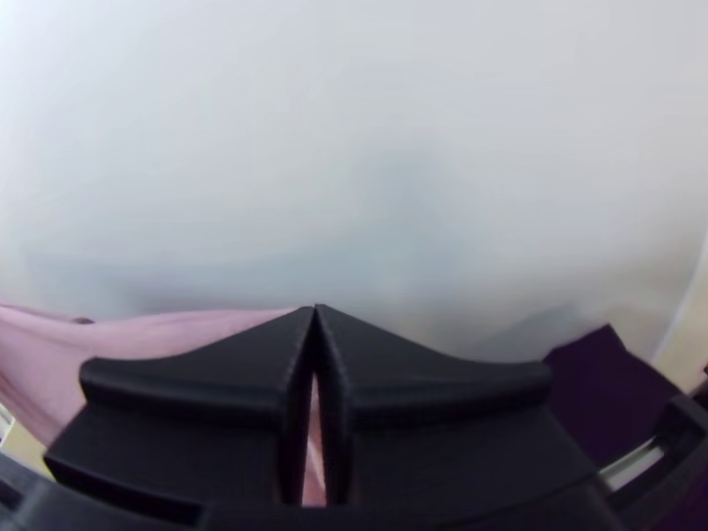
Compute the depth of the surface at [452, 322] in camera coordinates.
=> Seen from the camera, the surface at [452, 322] lies at a depth of 17.2 in.
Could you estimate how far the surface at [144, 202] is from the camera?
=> In camera coordinates, the surface at [144, 202] has a depth of 13.1 in.
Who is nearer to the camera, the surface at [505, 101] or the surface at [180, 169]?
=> Of the surface at [505, 101] and the surface at [180, 169], the lower depth value goes to the surface at [505, 101].
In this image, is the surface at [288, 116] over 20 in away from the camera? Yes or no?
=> no
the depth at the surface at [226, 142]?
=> The range from the camera to the surface at [226, 142] is 11.5 in.
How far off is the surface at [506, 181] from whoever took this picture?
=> The surface at [506, 181] is at a depth of 12.4 in.
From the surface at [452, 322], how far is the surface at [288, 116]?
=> The surface at [452, 322] and the surface at [288, 116] sit about 12.8 in from each other.
